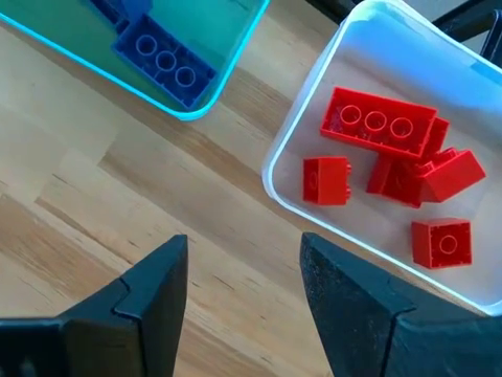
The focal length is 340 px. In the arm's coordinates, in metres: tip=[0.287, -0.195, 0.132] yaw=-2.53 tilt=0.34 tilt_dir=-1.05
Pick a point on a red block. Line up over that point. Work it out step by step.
Red block: at (440, 235)
Spot straight below the gripper: (224, 210)
Error right in the picture ≈ 0.157 m
Error up in the picture ≈ -0.018 m
Picture right, in the arm's axes = (cos(yaw), sin(yaw)) = (cos(-2.53), sin(-2.53)) = (-0.819, -0.574)
Picture up, in the arm's axes = (-sin(yaw), cos(yaw)) = (0.574, -0.819)
Move = error right · picture right + error up · picture up = 0.157 · (-0.819, -0.574) + (-0.018) · (0.574, -0.819) = (-0.139, -0.075) m
New position = tip + move = (0.287, -0.195) + (-0.139, -0.075) = (0.148, -0.270) m
Length of the move = √((-0.139)² + (-0.075)²) = 0.158 m
Lined up before the move (within 0.02 m)? 0.158 ≥ 0.02, so no
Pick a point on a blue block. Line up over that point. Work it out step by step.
Blue block: at (147, 46)
Spot straight below the gripper: (224, 210)
Error right in the picture ≈ -0.052 m
Error up in the picture ≈ 0.111 m
Picture right, in the arm's axes = (cos(yaw), sin(yaw)) = (cos(-2.53), sin(-2.53)) = (-0.819, -0.574)
Picture up, in the arm's axes = (-sin(yaw), cos(yaw)) = (0.574, -0.819)
Move = error right · picture right + error up · picture up = -0.052 · (-0.819, -0.574) + 0.111 · (0.574, -0.819) = (0.106, -0.061) m
New position = tip + move = (0.287, -0.195) + (0.106, -0.061) = (0.393, -0.256) m
Length of the move = √(0.106² + (-0.061)²) = 0.122 m
Lined up before the move (within 0.02 m)? 0.122 ≥ 0.02, so no
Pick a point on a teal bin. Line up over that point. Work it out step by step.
Teal bin: at (210, 25)
Spot straight below the gripper: (224, 210)
Error right in the picture ≈ -0.009 m
Error up in the picture ≈ 0.135 m
Picture right, in the arm's axes = (cos(yaw), sin(yaw)) = (cos(-2.53), sin(-2.53)) = (-0.819, -0.574)
Picture up, in the arm's axes = (-sin(yaw), cos(yaw)) = (0.574, -0.819)
Move = error right · picture right + error up · picture up = -0.009 · (-0.819, -0.574) + 0.135 · (0.574, -0.819) = (0.085, -0.105) m
New position = tip + move = (0.287, -0.195) + (0.085, -0.105) = (0.372, -0.300) m
Length of the move = √(0.085² + (-0.105)²) = 0.135 m
Lined up before the move (within 0.02 m)? 0.135 ≥ 0.02, so no
